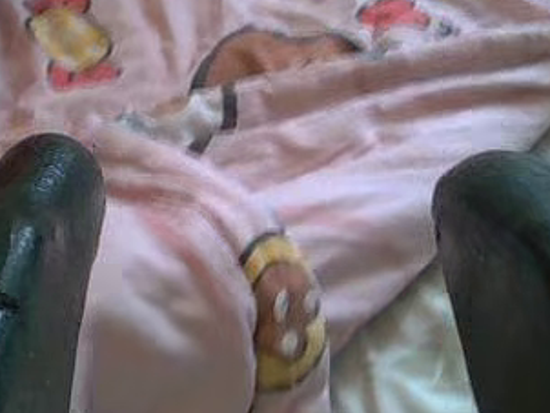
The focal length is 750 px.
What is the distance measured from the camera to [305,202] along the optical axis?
0.448 m

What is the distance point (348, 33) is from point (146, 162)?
0.281 meters

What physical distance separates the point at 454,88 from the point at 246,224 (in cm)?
27.2

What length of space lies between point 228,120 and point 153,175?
137 mm

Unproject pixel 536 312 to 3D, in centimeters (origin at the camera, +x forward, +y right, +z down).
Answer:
(7.7, 2.6, 1.0)

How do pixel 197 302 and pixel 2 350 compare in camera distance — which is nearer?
pixel 2 350

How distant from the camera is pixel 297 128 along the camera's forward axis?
528 mm

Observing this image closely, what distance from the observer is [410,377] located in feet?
1.431

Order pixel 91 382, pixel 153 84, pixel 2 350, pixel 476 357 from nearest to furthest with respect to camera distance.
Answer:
pixel 2 350
pixel 476 357
pixel 91 382
pixel 153 84

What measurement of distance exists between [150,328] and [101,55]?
12.86 inches

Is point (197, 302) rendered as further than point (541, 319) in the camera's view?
Yes

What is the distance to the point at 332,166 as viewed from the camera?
19.81 inches

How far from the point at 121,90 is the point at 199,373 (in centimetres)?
27.7

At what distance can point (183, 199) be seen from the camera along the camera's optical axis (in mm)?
382

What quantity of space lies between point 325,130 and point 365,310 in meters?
0.148

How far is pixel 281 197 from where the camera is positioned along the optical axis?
45.1 cm

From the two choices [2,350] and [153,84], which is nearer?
[2,350]

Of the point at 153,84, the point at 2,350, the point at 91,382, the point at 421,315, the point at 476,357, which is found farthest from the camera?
the point at 153,84

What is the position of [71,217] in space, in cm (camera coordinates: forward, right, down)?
(8.8, -2.5, 0.1)

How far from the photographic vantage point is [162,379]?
327 mm

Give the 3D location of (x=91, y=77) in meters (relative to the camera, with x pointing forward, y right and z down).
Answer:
(0.559, -0.144, -0.101)

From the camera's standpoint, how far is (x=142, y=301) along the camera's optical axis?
320 millimetres

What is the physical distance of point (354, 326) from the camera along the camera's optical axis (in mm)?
430
